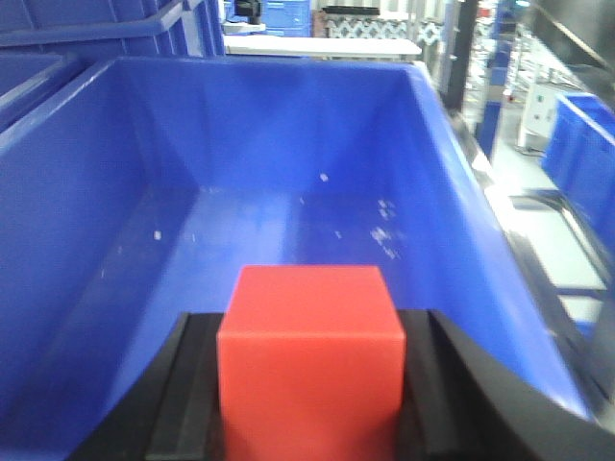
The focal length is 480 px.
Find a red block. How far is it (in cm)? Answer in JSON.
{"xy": [312, 336], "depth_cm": 8.1}
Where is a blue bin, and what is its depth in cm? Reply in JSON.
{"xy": [148, 184], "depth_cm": 55.3}
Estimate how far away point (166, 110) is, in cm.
55.9
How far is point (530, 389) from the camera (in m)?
0.077
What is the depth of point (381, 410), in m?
0.082
